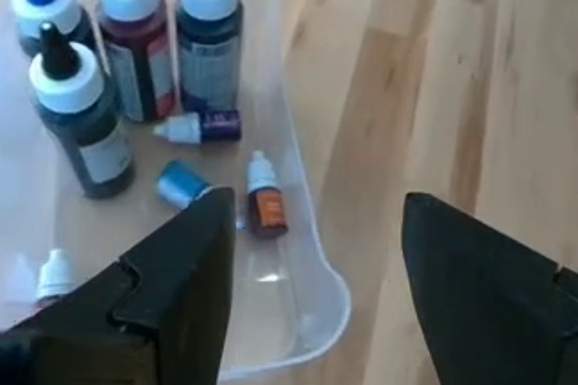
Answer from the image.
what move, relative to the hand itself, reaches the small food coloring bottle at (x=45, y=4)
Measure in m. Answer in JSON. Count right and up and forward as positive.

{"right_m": -0.113, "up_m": 0.017, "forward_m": 0.161}

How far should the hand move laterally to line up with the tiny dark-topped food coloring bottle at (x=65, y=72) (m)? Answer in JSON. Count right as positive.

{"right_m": -0.097}

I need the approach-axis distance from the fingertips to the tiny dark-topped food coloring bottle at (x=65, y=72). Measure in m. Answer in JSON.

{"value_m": 0.132}

